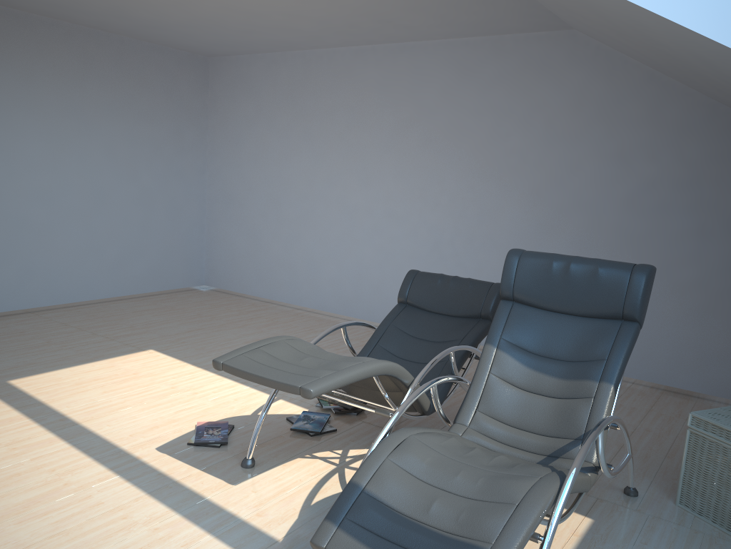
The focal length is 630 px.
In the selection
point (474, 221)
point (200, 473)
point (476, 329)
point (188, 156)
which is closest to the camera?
point (200, 473)

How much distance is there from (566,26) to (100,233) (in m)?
5.20

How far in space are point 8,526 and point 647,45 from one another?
4096mm

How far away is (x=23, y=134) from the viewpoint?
6202 mm

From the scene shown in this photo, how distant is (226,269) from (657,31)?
20.2 ft

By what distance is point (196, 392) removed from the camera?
14.8ft

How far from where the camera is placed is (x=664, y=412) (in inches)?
186

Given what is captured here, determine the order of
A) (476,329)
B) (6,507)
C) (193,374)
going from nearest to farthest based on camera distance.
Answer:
(6,507) → (476,329) → (193,374)

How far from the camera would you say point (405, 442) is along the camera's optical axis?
2553 mm

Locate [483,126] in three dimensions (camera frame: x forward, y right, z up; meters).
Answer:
(5.95, 1.11, 1.39)

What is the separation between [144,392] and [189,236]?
12.8ft

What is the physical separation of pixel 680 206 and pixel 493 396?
9.62 ft

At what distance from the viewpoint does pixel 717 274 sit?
496cm

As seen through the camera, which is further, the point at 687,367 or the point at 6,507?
the point at 687,367

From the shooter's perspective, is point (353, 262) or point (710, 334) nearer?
point (710, 334)

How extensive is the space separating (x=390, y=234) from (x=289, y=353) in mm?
3621

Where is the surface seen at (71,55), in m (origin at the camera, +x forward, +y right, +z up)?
(6.48, -3.01, 2.24)

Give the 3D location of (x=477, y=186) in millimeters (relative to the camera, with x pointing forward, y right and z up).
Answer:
(6037, 1065, 841)

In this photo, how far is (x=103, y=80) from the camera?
6.80m

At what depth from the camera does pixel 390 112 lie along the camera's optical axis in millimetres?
6505

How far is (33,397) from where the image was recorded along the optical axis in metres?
4.22

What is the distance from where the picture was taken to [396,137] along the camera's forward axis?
21.3 feet

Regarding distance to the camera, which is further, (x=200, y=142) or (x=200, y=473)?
(x=200, y=142)
